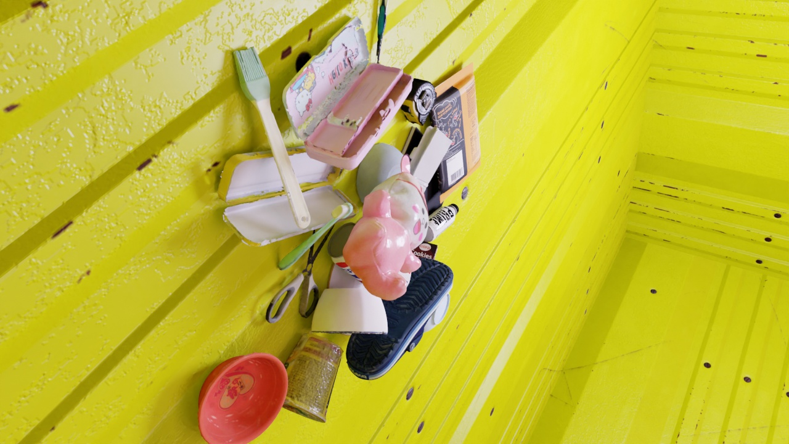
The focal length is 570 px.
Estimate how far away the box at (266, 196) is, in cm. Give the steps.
Endpoints: (219, 197), (347, 197)
Real size ≈ 16.2 cm
Size in the image = 347 − 219 = 128 px
Distance = focal length × real size ÷ size in the image = 570 × 16.2 ÷ 128 = 72.1 cm
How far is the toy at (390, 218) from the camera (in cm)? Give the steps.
Endpoints: (409, 157), (359, 278)
Real size ≈ 18.6 cm
Size in the image = √((409 − 359)² + (278 − 157)²) = 131 px
Distance = focal length × real size ÷ size in the image = 570 × 18.6 ÷ 131 = 80.9 cm
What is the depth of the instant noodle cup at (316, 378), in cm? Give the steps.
Endpoints: (319, 337), (299, 415)
Real size ≈ 11.9 cm
Size in the image = √((319 − 299)² + (415 − 337)²) = 81 px
Distance = focal length × real size ÷ size in the image = 570 × 11.9 ÷ 81 = 83.7 cm
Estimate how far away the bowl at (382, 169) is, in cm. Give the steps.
Endpoints: (356, 188), (401, 153)
Real size ≈ 9.2 cm
Size in the image = √((401 − 356)² + (188 − 153)²) = 57 px
Distance = focal length × real size ÷ size in the image = 570 × 9.2 ÷ 57 = 92.0 cm
